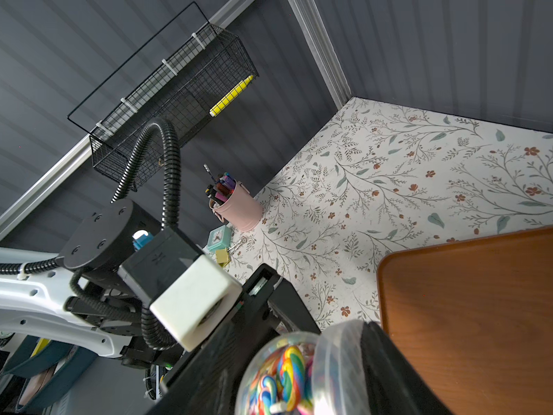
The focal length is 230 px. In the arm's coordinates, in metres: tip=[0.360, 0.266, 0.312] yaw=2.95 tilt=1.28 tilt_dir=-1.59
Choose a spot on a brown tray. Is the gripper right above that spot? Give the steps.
Brown tray: at (513, 316)
Spot straight below the gripper: (421, 409)
Error right in the picture ≈ 0.130 m
Error up in the picture ≈ 0.075 m
Picture right, in the arm's axes = (cos(yaw), sin(yaw)) = (cos(2.95), sin(2.95)) = (-0.982, 0.190)
Picture up, in the arm's axes = (-sin(yaw), cos(yaw)) = (-0.190, -0.982)
Move = error right × picture right + error up × picture up = 0.130 × (-0.982, 0.190) + 0.075 × (-0.190, -0.982) = (-0.142, -0.049) m
New position = tip + move = (0.360, 0.266) + (-0.142, -0.049) = (0.218, 0.217) m
Distance to move = √((-0.142)² + (-0.049)²) = 0.150 m
Lined up (within 0.02 m)? 0.150 ≥ 0.02, so no
